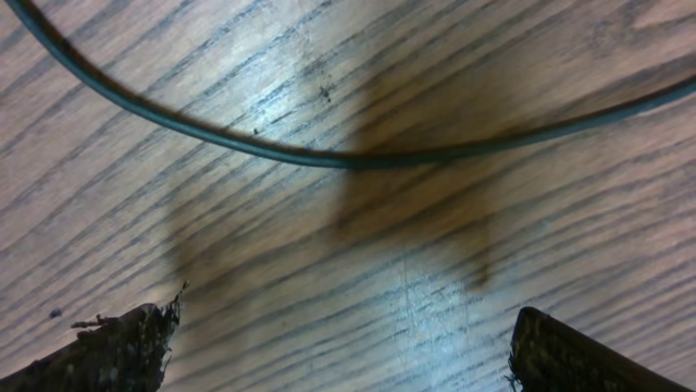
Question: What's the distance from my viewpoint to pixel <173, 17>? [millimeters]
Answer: around 91 mm

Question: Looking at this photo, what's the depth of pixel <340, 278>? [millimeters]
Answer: around 110 mm

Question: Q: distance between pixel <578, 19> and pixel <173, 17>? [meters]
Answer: around 0.105 m

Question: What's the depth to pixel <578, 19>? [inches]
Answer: around 3.5 in

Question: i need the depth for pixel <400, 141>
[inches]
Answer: around 3.9 in

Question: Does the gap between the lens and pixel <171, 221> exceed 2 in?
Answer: yes

